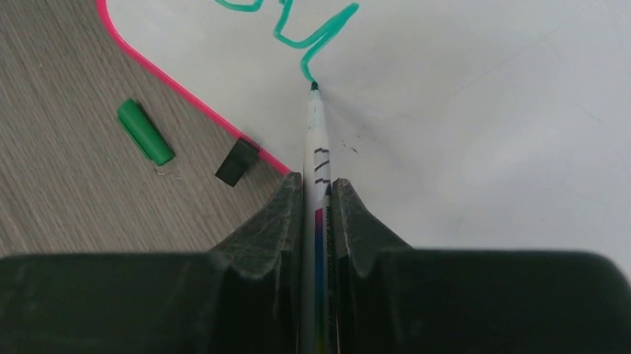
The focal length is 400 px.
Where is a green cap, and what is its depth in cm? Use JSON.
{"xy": [132, 117], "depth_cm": 23.1}
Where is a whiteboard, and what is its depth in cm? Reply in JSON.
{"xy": [516, 70], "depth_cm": 14.6}
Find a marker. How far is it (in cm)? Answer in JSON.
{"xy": [313, 324], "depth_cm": 9.6}
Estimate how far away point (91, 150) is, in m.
0.23
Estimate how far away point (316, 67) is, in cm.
17.8
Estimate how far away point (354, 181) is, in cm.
20.9
